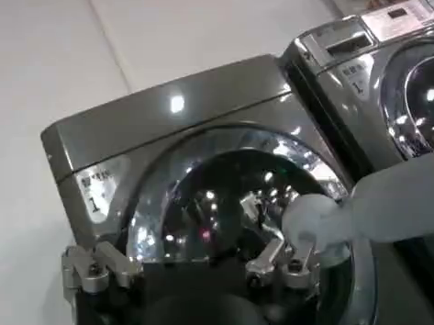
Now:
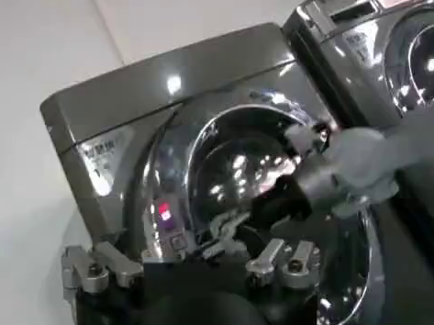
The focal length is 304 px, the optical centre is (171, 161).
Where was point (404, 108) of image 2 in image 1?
[400, 138]
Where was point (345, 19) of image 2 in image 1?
[341, 52]
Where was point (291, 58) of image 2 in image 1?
[287, 89]
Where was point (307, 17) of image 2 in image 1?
[304, 49]
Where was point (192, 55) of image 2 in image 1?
[190, 86]
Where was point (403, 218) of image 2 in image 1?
[401, 251]
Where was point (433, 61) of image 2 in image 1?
[432, 91]
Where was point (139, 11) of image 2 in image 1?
[145, 37]
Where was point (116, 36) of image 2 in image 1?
[122, 61]
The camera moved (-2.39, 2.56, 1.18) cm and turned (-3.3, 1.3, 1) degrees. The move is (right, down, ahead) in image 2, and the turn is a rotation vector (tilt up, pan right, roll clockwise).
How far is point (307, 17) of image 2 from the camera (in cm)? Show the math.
In image 1: (304, 49)
Lens distortion: small
Corrected for the turn = (304, 49) rotated by (3.3, -1.3, -1) degrees = (297, 28)
Disparity in y = 28 - 17 = 11 px
Pixels from centre = 28 - 161 = -133 px
Depth = (focal length * move down - pixels from centre * move ahead) / disparity = (304 * 2.56 - (-133) * 1.18) / 11 = (778.24 - (-156.94)) / 11 = 935.18 / 11 = 85.0 cm
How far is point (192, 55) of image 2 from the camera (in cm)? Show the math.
In image 1: (190, 86)
Lens distortion: small
Corrected for the turn = (190, 86) rotated by (3.3, -1.3, -1) degrees = (182, 67)
Disparity in y = 67 - 55 = 12 px
Pixels from centre = 67 - 161 = -94 px
Depth = (focal length * move down - pixels from centre * move ahead) / disparity = (304 * 2.56 - (-94) * 1.18) / 12 = (778.24 - (-110.92)) / 12 = 889.16 / 12 = 74.1 cm
